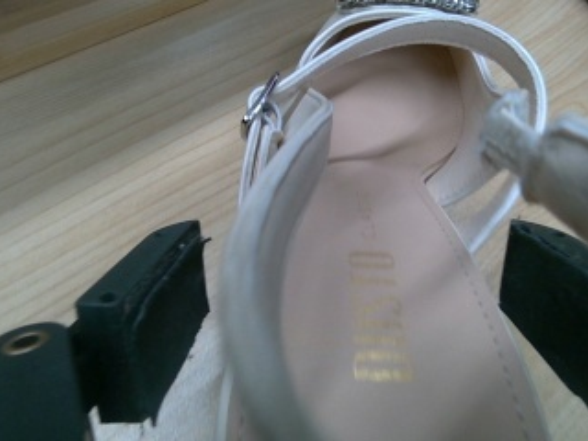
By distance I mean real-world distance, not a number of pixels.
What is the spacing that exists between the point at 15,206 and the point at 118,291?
0.122 m

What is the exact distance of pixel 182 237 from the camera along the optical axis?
0.086 meters

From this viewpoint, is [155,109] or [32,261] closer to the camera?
[32,261]

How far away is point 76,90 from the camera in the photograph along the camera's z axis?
0.191 m

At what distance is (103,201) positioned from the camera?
0.159 metres

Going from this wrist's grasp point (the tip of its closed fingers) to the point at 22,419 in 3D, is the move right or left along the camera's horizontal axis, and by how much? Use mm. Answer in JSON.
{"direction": "left", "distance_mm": 48}

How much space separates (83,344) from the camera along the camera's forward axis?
0.213 feet

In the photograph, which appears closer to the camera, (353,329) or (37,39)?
(353,329)

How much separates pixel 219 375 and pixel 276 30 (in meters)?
0.176

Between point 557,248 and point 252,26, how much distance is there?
194 mm

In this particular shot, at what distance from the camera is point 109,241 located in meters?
0.150

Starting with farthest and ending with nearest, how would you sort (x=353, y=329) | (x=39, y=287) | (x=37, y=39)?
(x=37, y=39) > (x=39, y=287) > (x=353, y=329)

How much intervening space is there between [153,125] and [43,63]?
7.3cm

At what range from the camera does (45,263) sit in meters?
0.146

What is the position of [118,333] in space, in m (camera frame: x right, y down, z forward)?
(-0.027, 0.018, 0.063)

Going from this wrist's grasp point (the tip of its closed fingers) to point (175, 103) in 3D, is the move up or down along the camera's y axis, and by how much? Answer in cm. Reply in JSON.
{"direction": "up", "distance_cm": 6.1}

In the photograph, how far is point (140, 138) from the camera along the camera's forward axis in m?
0.175

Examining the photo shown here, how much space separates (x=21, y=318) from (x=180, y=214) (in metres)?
0.062

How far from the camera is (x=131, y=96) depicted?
0.621 feet

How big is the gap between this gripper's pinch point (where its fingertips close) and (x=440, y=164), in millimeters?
67

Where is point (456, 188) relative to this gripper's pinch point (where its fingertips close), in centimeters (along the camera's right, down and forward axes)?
(4.7, -2.0, 3.7)

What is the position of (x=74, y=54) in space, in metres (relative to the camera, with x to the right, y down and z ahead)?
(-0.110, -0.084, 0.205)

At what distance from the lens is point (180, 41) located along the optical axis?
0.210 meters

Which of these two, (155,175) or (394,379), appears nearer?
(394,379)

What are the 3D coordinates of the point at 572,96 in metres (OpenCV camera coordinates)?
(0.136, -0.060, 0.186)

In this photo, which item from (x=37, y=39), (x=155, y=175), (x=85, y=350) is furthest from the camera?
(x=37, y=39)
